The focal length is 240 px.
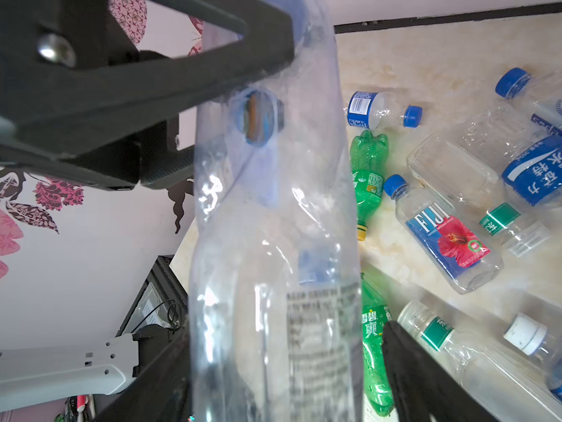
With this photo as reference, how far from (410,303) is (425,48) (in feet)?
1.377

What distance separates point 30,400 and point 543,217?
62.4cm

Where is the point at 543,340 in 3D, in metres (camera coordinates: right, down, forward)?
(0.242, 0.111, 0.212)

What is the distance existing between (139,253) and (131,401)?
71.8cm

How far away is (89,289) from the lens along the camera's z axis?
2.076 feet

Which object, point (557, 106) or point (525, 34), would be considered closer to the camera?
point (557, 106)

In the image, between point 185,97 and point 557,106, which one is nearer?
point 185,97

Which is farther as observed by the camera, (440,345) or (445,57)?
(445,57)

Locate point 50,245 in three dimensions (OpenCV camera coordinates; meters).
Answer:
(-0.507, 0.070, 0.546)

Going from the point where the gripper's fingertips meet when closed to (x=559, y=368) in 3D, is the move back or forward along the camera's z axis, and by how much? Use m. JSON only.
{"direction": "forward", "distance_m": 0.106}

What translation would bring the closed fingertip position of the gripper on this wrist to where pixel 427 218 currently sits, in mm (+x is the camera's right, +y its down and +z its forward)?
(180, -38, 190)

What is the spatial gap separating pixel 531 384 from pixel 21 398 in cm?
51.5

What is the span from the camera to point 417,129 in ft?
1.242

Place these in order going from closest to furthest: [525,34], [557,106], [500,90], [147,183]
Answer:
[147,183] < [557,106] < [500,90] < [525,34]

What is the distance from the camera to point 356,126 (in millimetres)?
423

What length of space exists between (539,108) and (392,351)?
34.6 centimetres

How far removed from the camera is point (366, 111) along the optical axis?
38.5 cm

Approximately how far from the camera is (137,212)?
25.22 inches

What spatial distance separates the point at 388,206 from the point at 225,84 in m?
0.360

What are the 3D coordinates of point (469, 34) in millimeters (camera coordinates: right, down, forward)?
(319, -279, 372)

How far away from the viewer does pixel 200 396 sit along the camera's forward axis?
0.216 ft

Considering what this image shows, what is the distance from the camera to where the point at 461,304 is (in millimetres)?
287

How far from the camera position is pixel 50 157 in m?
0.068

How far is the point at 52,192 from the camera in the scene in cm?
51.5

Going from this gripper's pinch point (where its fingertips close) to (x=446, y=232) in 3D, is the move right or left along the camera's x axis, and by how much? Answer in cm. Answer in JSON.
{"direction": "right", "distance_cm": 19.4}

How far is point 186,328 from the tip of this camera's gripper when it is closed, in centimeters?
3.9

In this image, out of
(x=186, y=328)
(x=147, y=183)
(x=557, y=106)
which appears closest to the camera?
(x=186, y=328)
